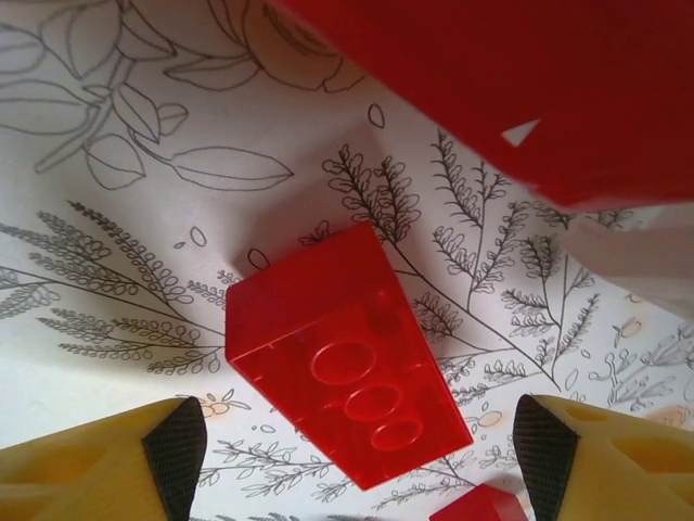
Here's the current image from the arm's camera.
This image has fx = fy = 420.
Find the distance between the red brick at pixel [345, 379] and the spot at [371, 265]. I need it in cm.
2.4 cm
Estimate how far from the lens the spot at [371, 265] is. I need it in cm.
7.5 cm
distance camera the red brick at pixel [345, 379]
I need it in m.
0.082 m
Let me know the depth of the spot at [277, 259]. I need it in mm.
88 mm
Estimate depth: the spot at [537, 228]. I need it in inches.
3.9 in
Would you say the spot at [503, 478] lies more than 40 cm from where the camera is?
No
